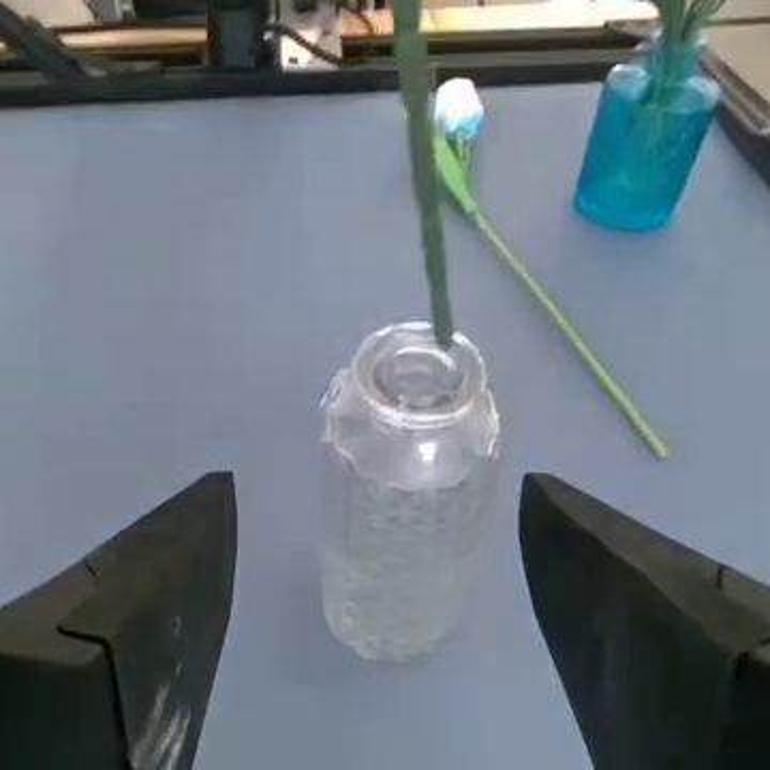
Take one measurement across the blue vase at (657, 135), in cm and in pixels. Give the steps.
Actual size ≈ 6.4 cm
Endpoints: (595, 115), (700, 150)
Size in the image = √((700 - 595)² + (150 - 115)²) = 111 px
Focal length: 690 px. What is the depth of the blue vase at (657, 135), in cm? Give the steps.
Depth = focal length · actual size / size in the image = 690 · 6.4 / 111 = 39.8 cm
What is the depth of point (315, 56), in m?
0.575
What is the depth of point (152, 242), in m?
0.441
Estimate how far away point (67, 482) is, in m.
0.322
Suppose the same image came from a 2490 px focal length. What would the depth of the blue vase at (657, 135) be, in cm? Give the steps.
Depth = focal length · actual size / size in the image = 2490 · 6.4 / 111 = 143.6 cm
